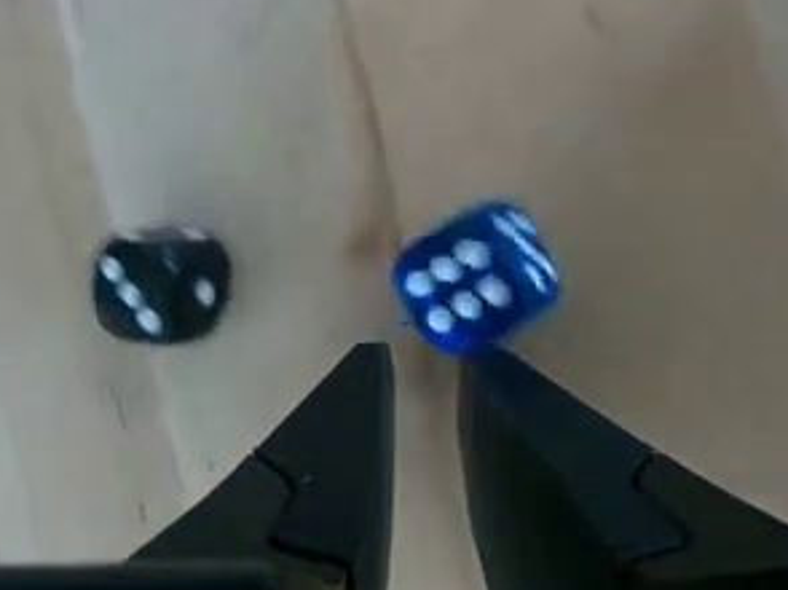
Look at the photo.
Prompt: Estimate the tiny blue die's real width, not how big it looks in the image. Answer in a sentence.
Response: It measures about 0.7 inches.

